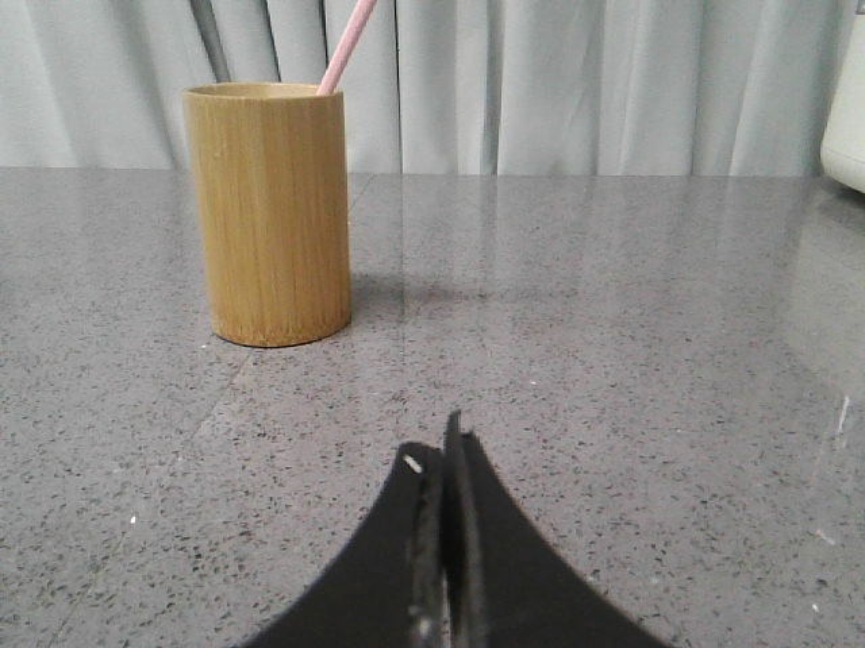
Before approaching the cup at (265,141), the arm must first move 3.2 inches to the left and 1.3 inches up.
